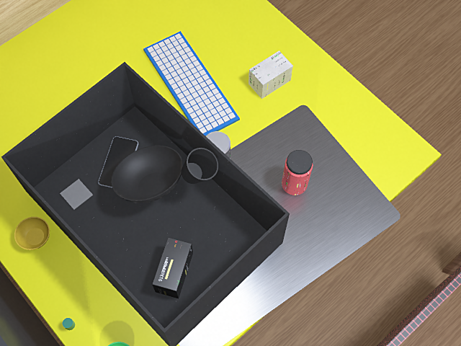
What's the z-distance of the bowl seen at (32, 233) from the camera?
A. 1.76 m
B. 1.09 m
A. 1.76 m
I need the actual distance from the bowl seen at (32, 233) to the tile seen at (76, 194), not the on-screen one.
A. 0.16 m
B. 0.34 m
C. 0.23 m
A. 0.16 m
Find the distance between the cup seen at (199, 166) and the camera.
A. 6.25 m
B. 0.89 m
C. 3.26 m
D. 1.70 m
D. 1.70 m
